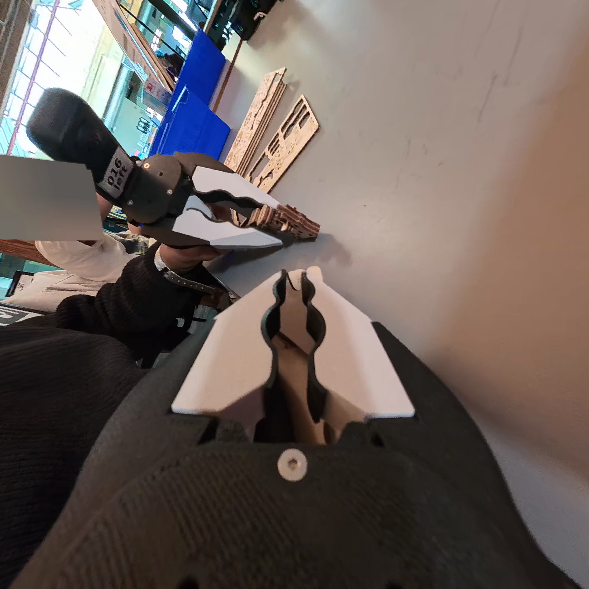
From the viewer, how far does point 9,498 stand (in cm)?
16.2

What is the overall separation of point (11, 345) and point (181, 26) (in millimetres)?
1753

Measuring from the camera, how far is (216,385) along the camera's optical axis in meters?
0.070

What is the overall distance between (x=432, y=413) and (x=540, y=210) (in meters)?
0.098

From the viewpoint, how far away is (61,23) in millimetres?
4117

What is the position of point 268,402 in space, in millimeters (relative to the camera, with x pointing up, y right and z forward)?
(-32, -8, 73)

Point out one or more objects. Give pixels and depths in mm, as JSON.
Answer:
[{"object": "grey counter", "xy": [446, 159], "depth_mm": 137}]

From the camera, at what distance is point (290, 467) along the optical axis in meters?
0.053

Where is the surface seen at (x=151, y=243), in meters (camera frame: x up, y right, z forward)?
(0.244, -0.683, 1.179)

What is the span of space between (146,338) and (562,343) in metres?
0.479

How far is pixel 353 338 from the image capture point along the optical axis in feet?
0.283

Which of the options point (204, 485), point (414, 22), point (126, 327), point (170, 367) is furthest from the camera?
point (126, 327)

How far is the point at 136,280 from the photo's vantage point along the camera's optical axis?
356 millimetres

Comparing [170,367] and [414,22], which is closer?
[170,367]

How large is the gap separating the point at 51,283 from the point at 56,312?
1017 mm

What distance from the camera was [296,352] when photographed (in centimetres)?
20.1

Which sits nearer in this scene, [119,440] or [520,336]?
[119,440]

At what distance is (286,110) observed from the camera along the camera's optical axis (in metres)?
0.329
